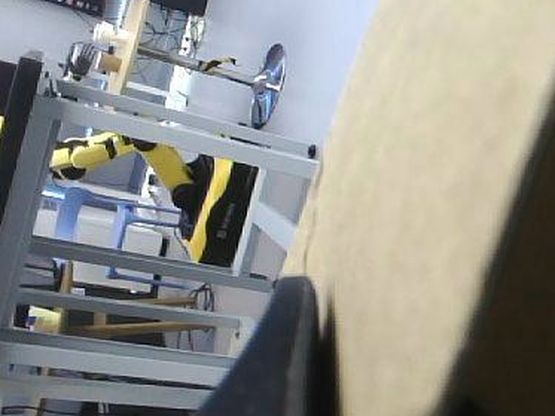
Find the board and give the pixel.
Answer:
(524,116)

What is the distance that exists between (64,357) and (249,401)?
6.589 ft

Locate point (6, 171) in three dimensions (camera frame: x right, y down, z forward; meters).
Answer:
(-0.709, -0.100, 2.000)

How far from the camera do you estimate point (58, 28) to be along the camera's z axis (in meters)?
5.58

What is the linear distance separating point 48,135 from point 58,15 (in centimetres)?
388.8

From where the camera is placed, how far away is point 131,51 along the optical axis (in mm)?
5151

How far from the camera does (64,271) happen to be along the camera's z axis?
3.85 m

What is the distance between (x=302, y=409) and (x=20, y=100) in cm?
202.3

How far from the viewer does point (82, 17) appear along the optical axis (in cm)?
557.6

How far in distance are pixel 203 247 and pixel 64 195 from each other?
196.9 centimetres

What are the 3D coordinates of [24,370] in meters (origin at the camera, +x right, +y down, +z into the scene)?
(-0.701, 0.449, 2.178)

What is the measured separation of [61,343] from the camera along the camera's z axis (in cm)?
201.1

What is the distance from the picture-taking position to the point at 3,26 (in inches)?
217.62

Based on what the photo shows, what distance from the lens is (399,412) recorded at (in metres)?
0.08

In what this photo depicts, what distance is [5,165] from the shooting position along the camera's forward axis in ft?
6.54
